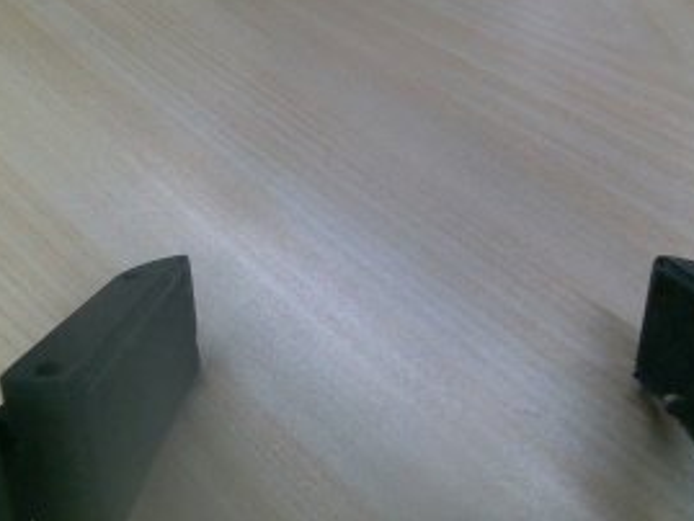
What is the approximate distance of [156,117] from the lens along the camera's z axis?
0.135 metres

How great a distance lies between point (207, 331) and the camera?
4.29 inches

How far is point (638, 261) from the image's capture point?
0.370 feet

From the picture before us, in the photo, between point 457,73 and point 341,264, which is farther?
point 457,73

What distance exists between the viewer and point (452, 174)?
12.4 centimetres

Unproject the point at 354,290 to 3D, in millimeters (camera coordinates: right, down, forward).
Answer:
(2, 6, 112)

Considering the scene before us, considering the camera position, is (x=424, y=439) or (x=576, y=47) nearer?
(x=424, y=439)

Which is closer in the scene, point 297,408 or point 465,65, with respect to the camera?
point 297,408

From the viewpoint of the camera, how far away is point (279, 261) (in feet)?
0.379

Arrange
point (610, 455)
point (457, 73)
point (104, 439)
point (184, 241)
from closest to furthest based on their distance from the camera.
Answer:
point (104, 439), point (610, 455), point (184, 241), point (457, 73)

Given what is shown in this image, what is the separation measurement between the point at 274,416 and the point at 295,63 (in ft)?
0.290

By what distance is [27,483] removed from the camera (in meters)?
0.062

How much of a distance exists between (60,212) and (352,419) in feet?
0.253

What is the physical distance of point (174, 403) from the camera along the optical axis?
0.297ft

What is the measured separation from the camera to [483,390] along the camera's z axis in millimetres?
102

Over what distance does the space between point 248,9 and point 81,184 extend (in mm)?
66

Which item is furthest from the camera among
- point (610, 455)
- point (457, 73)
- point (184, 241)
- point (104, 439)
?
point (457, 73)

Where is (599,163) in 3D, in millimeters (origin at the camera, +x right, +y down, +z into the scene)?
(57, -22, 125)

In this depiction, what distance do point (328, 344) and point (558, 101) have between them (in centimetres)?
8.2

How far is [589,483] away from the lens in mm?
93

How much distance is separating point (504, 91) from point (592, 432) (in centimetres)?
8.2

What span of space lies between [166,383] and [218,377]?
24mm

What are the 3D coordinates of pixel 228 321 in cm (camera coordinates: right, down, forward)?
(-2.3, 1.2, 11.0)
